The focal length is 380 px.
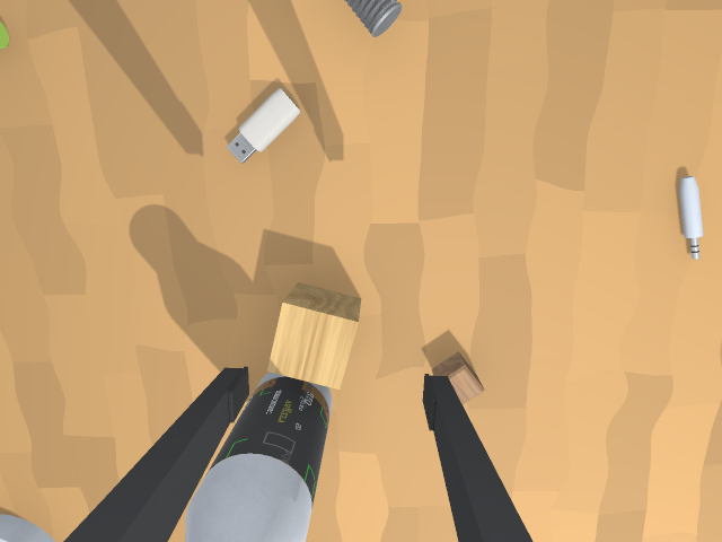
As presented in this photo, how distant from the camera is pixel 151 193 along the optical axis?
0.757 feet

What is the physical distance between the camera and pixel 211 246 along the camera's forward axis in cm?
23.7

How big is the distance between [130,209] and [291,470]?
0.18 m

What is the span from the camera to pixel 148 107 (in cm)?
22.0

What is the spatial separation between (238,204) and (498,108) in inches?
6.29

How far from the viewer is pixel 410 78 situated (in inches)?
8.29

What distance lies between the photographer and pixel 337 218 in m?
0.23

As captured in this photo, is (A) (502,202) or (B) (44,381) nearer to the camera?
(A) (502,202)

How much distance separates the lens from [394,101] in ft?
0.70

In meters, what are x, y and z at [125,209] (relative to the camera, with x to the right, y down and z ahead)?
(-0.144, -0.038, 0.234)

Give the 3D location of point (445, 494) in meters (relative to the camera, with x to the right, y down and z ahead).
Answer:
(0.060, 0.159, 0.273)

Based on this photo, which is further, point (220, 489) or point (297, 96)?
point (297, 96)

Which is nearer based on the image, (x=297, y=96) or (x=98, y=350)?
(x=297, y=96)

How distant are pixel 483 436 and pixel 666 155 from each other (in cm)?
20.4

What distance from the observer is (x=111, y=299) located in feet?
0.81

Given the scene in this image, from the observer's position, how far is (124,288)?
0.806ft
